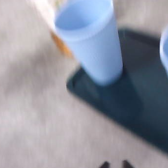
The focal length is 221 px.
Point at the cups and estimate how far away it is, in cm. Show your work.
Pixel: (89, 40)
Opposite edges: (66, 45), (118, 36)
Apparent span = sqrt((118 - 66)^2 + (45 - 36)^2) = 53 px
Real span ≈ 7.2 cm
Distance from the camera = focal length * real span / apparent span = 221 * 7.2 / 53 = 30.0 cm
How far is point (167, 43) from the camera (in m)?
0.23
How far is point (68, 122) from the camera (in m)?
0.35
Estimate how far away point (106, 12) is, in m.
0.30
